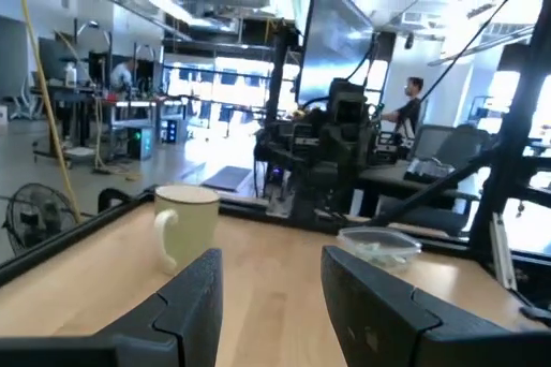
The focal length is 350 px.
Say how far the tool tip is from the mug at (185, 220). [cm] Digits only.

37.1

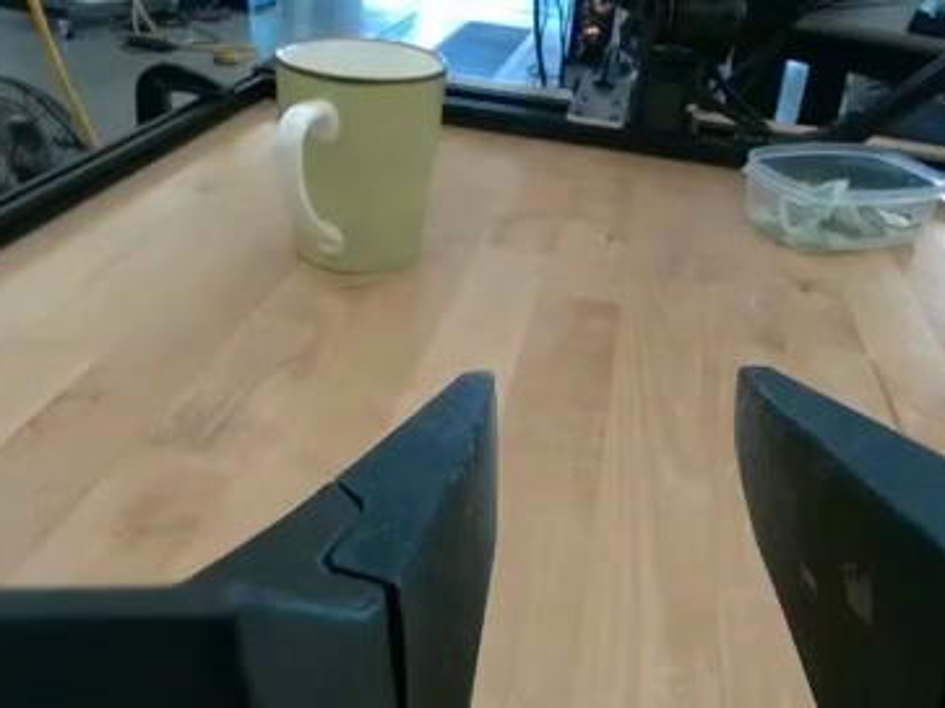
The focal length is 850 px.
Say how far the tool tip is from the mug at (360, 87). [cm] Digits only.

35.5

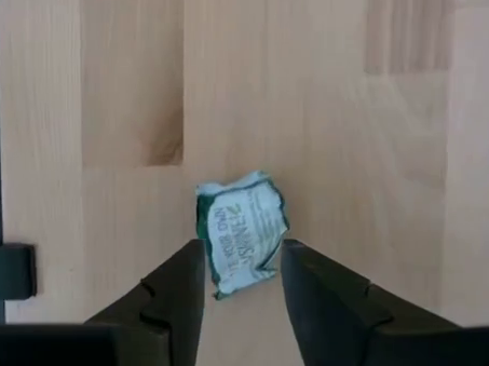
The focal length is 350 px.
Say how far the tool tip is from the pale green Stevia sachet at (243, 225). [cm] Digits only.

2.3

